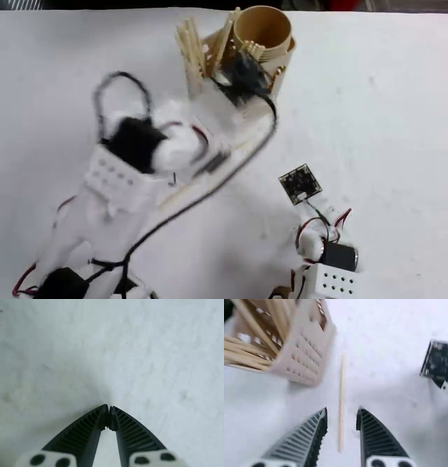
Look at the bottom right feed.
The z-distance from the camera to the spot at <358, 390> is 278 millimetres.
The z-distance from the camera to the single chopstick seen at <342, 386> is 284 millimetres.
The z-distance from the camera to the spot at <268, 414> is 306 millimetres.
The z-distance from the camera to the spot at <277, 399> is 304 millimetres.
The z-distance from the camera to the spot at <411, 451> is 256 millimetres.
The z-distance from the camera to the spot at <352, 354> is 287 millimetres.
